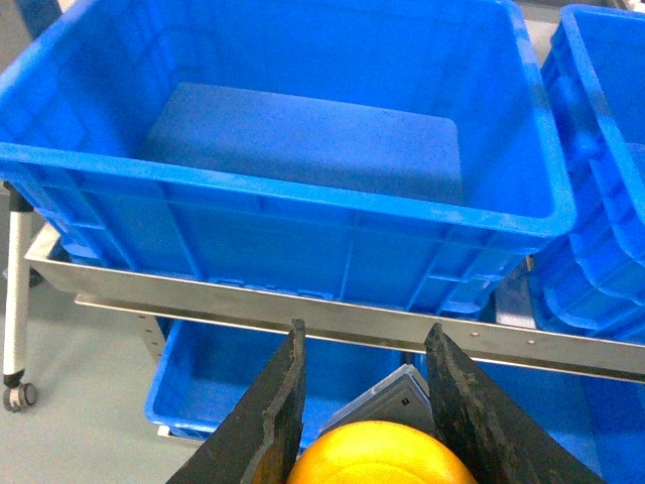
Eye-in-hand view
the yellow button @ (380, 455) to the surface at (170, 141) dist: 50.6 cm.
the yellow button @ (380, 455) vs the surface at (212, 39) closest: The yellow button @ (380, 455).
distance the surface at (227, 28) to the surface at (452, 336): 43.9 cm.
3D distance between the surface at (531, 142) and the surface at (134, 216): 31.5 cm.
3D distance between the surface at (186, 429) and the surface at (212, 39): 60.6 cm.
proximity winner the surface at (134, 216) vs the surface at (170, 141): The surface at (134, 216).
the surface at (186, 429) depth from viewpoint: 69.1 cm.
